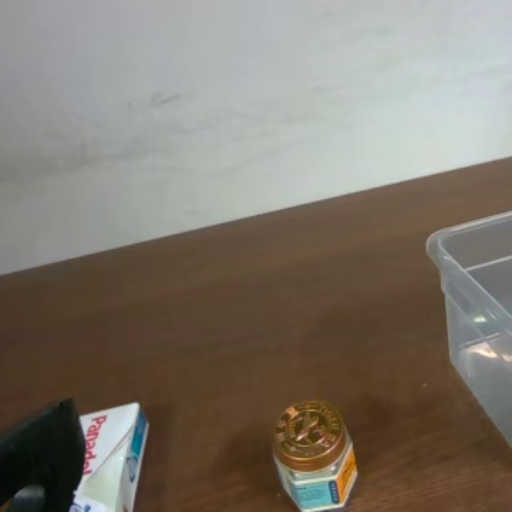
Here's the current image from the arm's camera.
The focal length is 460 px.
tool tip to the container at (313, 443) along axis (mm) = 100
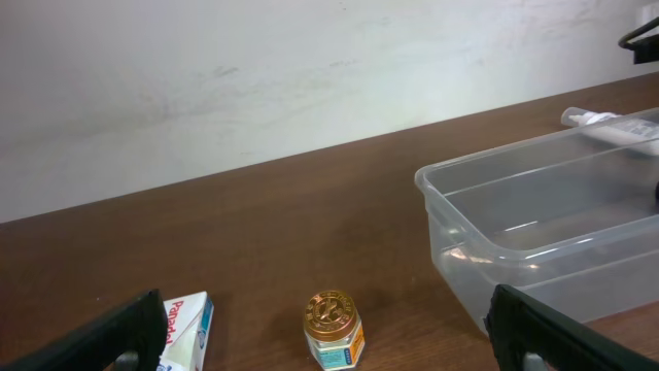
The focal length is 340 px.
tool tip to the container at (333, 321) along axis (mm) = 99
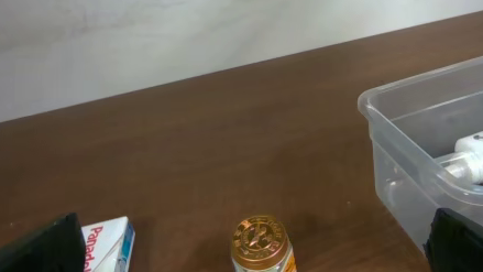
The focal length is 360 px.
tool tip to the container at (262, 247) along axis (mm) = 100
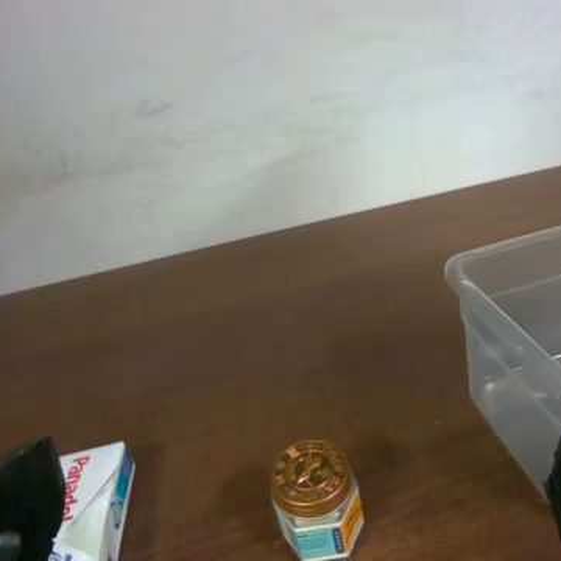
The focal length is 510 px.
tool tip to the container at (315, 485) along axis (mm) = 100
